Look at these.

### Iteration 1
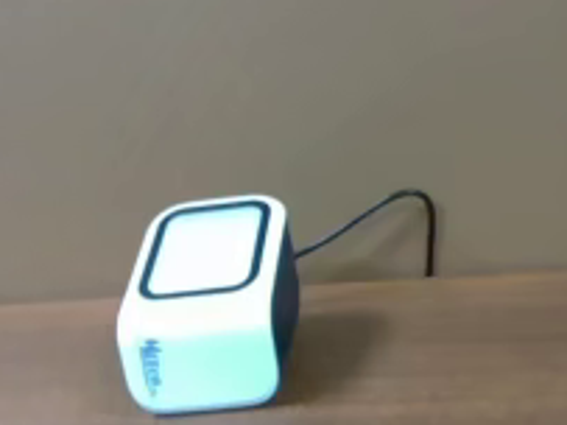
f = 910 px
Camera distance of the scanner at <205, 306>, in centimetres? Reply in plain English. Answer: It's roughly 51.1 cm from the lens.
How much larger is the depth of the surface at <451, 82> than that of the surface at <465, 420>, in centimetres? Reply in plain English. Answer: By about 12.7 cm.
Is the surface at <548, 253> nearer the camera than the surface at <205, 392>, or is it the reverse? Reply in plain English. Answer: The surface at <205, 392>, it seems.
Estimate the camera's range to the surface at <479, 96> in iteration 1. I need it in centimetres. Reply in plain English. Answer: 57.9 cm or so.

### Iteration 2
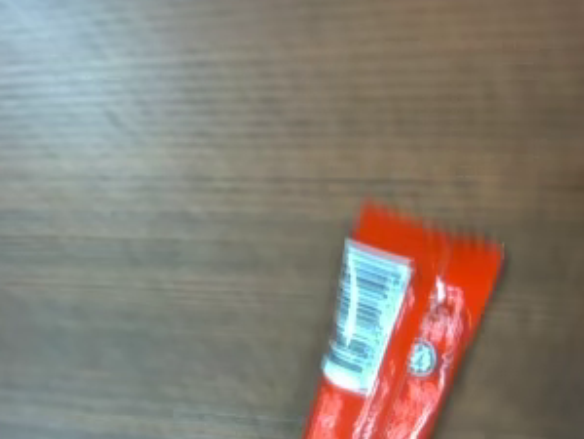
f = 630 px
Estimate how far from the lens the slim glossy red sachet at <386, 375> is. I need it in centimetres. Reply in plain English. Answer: About 15.1 cm.
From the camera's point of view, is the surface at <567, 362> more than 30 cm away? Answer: no

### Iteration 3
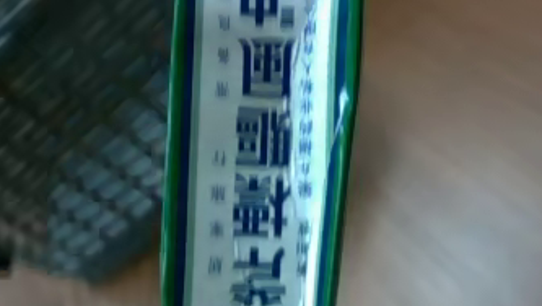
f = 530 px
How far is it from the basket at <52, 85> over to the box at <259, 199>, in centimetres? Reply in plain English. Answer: The distance is about 40.5 cm.
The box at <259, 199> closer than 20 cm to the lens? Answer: yes
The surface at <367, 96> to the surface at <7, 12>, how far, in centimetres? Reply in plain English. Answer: Close to 33.1 cm.
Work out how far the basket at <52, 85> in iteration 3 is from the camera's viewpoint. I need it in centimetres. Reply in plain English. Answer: Depth: 43.6 cm.
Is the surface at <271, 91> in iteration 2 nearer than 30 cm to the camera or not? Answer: yes
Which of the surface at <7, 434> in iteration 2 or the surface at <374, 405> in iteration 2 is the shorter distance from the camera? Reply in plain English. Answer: I'd say the surface at <374, 405> in iteration 2.
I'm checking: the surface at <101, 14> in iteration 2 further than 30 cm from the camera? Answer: no
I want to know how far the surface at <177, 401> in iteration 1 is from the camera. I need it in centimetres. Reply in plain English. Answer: Looks like 52.1 cm.
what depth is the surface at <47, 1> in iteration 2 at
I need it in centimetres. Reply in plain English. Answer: 16.3 cm.
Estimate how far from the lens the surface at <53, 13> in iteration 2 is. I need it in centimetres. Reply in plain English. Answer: The depth is 16.3 cm.
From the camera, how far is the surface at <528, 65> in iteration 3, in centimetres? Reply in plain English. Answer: The surface at <528, 65> in iteration 3 sits about 45.0 cm away.
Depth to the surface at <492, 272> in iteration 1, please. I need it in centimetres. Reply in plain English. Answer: Its depth is about 61.9 cm.
